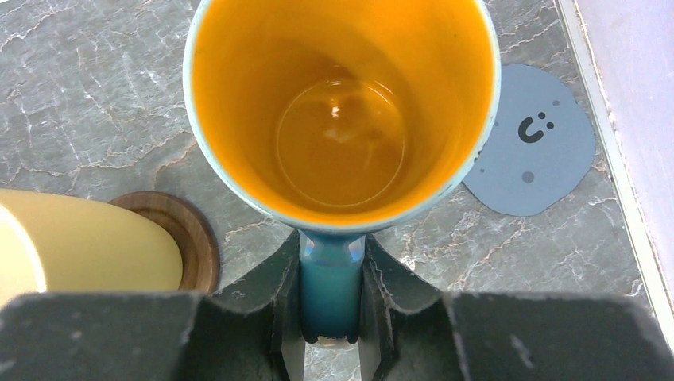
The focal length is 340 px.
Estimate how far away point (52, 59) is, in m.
0.223
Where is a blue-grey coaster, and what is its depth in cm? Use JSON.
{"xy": [536, 156], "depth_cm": 20.1}
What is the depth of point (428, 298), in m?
0.072
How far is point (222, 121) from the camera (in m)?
0.095
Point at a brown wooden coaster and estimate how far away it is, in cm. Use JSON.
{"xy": [160, 206], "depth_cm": 20.4}
